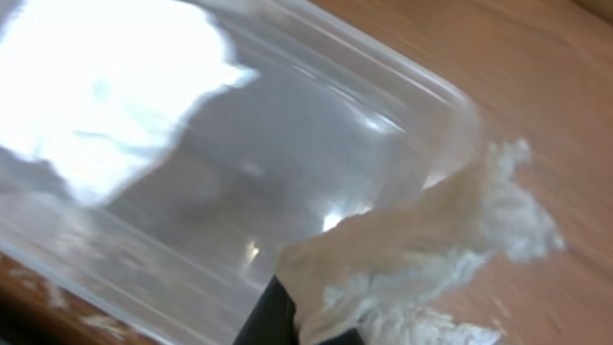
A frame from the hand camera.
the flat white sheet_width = 6.4 in
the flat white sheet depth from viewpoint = 12.9 in
